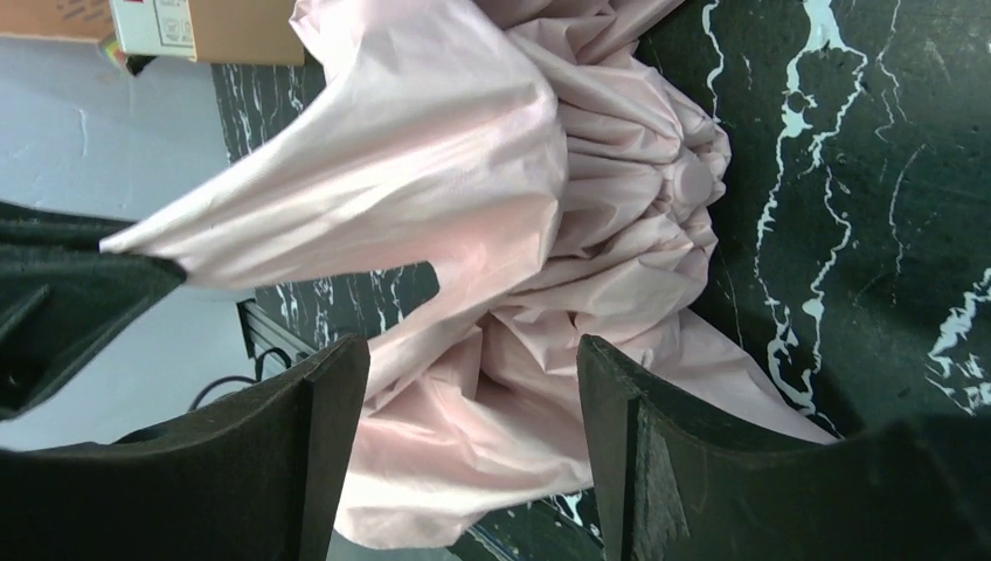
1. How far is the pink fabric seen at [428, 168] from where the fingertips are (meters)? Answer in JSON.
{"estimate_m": 0.052}
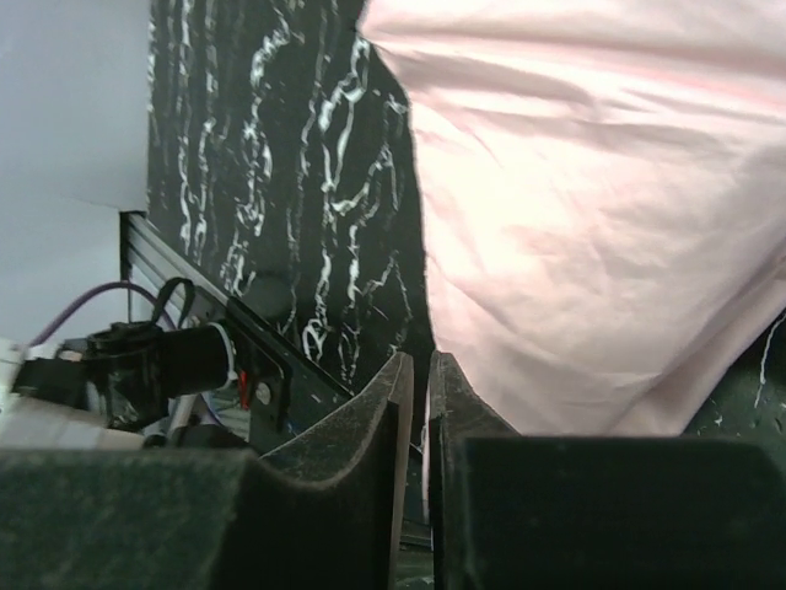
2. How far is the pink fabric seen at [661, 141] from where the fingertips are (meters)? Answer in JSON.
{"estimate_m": 0.086}
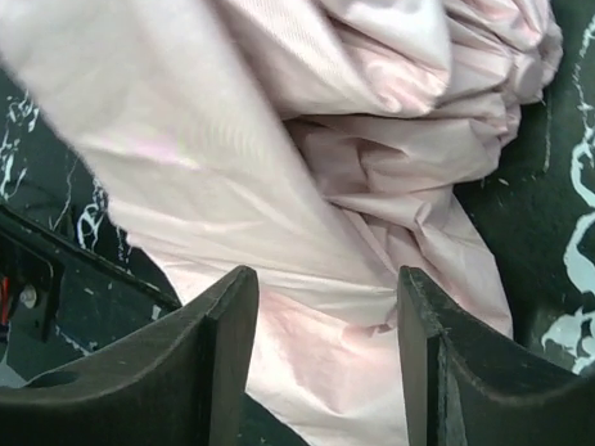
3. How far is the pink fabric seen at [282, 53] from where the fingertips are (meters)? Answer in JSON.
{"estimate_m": 0.067}
